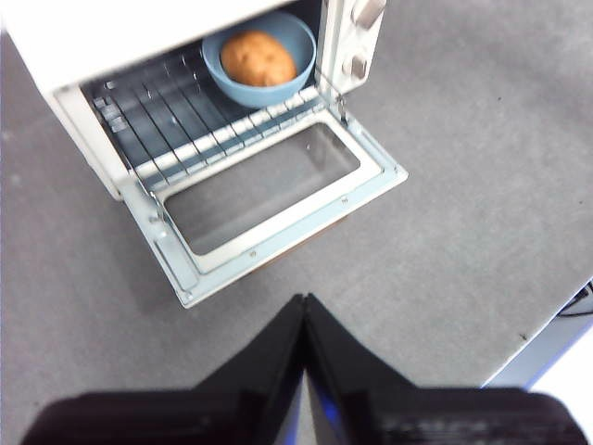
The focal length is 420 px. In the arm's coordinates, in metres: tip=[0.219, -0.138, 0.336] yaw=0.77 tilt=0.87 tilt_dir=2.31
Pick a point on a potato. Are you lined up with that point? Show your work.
Potato: at (258, 57)
Going straight down, the gripper lands at: (294, 421)
Gap right in the image ~ -0.041 m
Gap up in the image ~ 0.349 m
Image right, in the arm's axes = (cos(yaw), sin(yaw)) = (cos(0.77), sin(0.77)) = (0.718, 0.696)
Image up, in the arm's axes = (-sin(yaw), cos(yaw)) = (-0.696, 0.718)
Move = gap right * image right + gap up * image up = -0.041 * (0.718, 0.696) + 0.349 * (-0.696, 0.718) = (-0.272, 0.222) m
Target = tip + move = (0.219, -0.138) + (-0.272, 0.222) = (-0.053, 0.084) m
Length of the move = sqrt((-0.272)**2 + 0.222**2) = 0.351 m
Lined up (within 0.02 m)? 0.351 >= 0.02, so no
